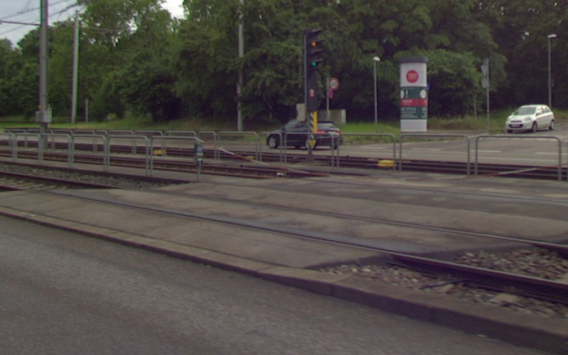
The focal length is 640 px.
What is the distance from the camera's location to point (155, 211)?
1048 cm

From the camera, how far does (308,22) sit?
4077 centimetres

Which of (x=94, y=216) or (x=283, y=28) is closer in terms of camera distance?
(x=94, y=216)

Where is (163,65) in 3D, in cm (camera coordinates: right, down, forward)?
(-900, -823, 4909)

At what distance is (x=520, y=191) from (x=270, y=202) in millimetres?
4608

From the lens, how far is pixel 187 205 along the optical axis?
11.3 meters

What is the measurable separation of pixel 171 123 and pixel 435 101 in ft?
68.8

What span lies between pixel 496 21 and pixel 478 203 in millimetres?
44450

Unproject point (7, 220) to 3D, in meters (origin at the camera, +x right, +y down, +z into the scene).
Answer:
(-4.18, 0.61, 10.48)

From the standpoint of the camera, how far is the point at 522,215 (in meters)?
8.34

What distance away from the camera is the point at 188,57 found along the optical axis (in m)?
40.0

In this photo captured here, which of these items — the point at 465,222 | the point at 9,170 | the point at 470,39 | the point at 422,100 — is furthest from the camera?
the point at 470,39

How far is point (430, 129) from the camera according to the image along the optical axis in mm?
38293

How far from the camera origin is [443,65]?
39.2 metres

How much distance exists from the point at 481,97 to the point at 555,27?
43.7 feet

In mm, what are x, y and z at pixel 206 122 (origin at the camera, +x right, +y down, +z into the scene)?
(-5347, -3792, 46040)

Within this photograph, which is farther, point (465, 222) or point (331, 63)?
point (331, 63)

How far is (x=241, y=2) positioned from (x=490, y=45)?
18259 millimetres

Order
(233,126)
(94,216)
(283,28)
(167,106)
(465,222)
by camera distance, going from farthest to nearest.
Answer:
1. (167,106)
2. (233,126)
3. (283,28)
4. (94,216)
5. (465,222)

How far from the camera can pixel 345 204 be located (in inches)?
400

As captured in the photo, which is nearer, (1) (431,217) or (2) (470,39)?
(1) (431,217)

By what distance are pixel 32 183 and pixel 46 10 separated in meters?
16.5

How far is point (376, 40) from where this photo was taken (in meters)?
47.2
